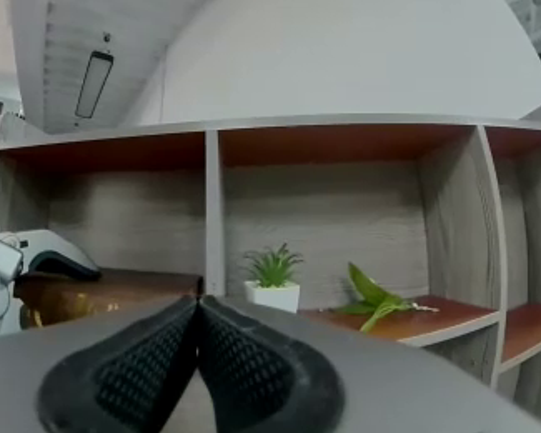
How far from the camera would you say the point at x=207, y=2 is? About 135.2 centimetres
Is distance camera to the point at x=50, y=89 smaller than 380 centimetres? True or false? True
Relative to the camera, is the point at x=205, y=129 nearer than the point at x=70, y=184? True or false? True
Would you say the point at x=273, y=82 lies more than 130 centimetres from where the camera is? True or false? False
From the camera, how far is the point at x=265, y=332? About 8.5 centimetres
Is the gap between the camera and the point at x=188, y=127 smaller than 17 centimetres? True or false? False
